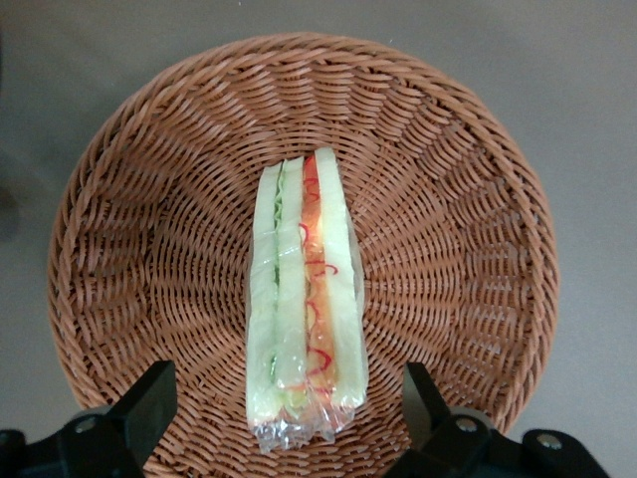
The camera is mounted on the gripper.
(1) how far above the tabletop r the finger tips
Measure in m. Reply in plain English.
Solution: The tool tip's height over the tabletop is 0.112 meters.
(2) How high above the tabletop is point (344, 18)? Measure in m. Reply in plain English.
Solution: Relative to the tabletop, the height of point (344, 18) is 0.000 meters.
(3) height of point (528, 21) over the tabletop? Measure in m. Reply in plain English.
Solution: Relative to the tabletop, the height of point (528, 21) is 0.000 meters.
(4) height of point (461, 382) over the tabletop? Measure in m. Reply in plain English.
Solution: Measured up from the tabletop, point (461, 382) is at 0.033 meters.
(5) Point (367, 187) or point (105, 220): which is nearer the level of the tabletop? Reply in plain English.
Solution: The one that's lower is point (367, 187).
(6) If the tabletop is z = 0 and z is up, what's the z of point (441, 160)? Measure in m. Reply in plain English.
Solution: Measured up from the tabletop, point (441, 160) is at 0.029 meters.
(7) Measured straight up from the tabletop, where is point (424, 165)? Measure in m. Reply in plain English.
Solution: Relative to the tabletop, the height of point (424, 165) is 0.017 meters.
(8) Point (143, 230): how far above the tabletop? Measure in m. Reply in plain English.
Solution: Point (143, 230) is 0.016 meters above the tabletop.
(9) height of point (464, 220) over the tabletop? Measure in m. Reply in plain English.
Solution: Point (464, 220) is 0.021 meters above the tabletop.
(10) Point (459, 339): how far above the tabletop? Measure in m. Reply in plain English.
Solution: Measured up from the tabletop, point (459, 339) is at 0.022 meters.
